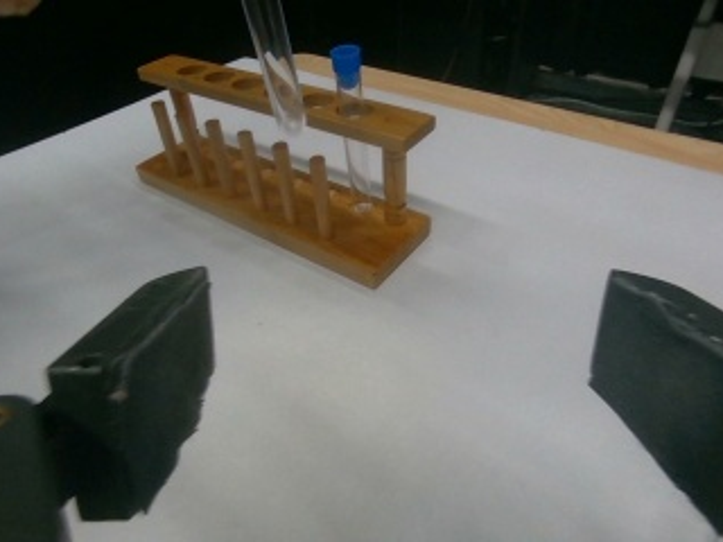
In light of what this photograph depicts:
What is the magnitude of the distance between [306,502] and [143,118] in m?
0.45

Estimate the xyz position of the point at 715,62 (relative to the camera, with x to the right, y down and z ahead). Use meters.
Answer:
(1.020, -0.603, 1.421)

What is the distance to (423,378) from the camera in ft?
0.82

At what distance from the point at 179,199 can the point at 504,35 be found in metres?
1.54

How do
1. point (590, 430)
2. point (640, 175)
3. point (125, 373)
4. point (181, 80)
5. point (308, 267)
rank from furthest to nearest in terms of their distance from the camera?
point (640, 175) > point (181, 80) > point (308, 267) > point (590, 430) > point (125, 373)

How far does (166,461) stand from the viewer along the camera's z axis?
0.08 metres

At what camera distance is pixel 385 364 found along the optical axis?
0.26m

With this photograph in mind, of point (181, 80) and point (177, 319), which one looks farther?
point (181, 80)

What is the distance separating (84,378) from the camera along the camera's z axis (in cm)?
6.3

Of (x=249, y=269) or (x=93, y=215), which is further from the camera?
(x=93, y=215)

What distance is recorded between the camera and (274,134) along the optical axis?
46.2 centimetres

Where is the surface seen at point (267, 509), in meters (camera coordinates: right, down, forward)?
(-0.039, 0.100, 0.204)

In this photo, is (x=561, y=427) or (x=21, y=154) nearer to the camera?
(x=561, y=427)

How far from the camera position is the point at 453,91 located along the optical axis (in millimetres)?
571

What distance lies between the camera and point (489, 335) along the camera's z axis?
27.0 centimetres

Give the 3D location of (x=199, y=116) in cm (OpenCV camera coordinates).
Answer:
(-16.5, -15.8, 49.9)

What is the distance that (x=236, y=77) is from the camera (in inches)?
13.53

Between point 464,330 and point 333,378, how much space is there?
0.253 feet

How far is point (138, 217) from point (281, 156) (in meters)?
0.14

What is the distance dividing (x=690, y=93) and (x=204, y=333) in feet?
7.38

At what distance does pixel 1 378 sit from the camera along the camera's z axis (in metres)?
0.26

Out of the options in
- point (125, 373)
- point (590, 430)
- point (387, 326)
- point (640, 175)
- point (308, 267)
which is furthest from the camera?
point (640, 175)

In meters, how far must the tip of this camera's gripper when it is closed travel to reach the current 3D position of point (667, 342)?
0.06

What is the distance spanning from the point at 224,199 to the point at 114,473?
30.5 centimetres

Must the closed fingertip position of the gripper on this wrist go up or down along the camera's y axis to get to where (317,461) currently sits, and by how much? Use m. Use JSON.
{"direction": "down", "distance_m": 0.079}

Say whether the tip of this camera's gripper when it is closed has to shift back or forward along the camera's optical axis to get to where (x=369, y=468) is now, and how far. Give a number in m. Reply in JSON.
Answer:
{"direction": "forward", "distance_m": 0.103}

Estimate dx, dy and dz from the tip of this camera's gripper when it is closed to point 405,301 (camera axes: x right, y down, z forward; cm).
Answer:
(1.9, 1.2, 17.9)
